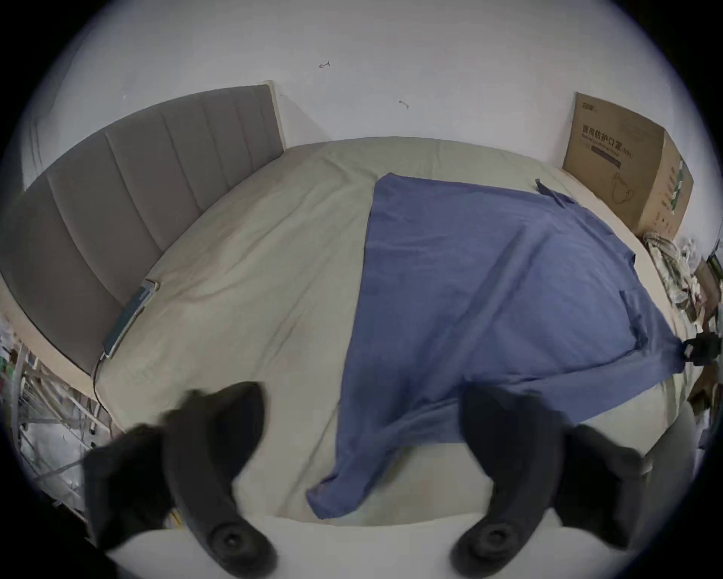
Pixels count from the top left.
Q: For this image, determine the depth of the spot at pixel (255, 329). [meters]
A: Around 0.204 m
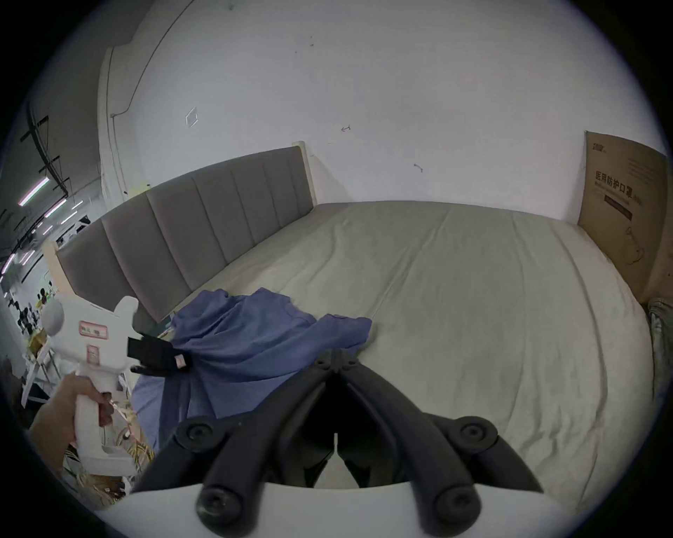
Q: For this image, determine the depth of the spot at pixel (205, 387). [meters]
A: Around 0.234 m
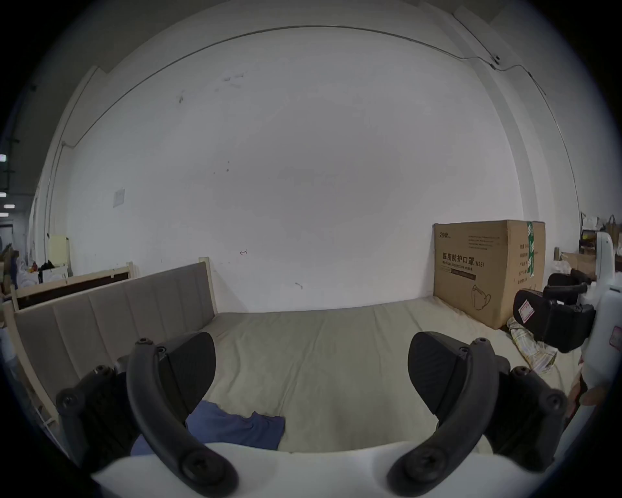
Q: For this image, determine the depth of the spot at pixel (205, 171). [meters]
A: Around 1.043 m
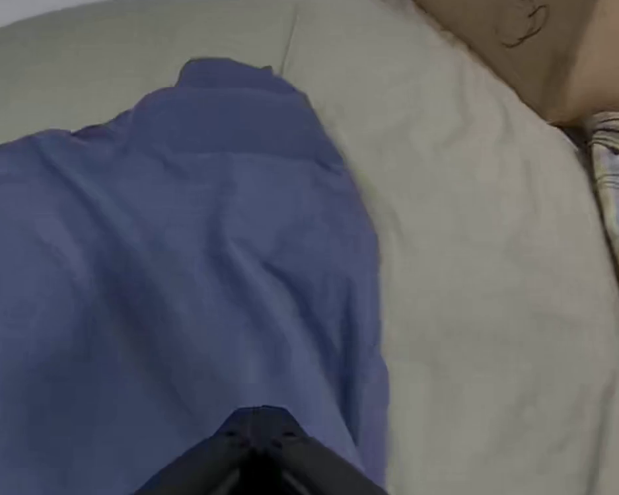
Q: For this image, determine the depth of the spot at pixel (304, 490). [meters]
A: Around 0.070 m
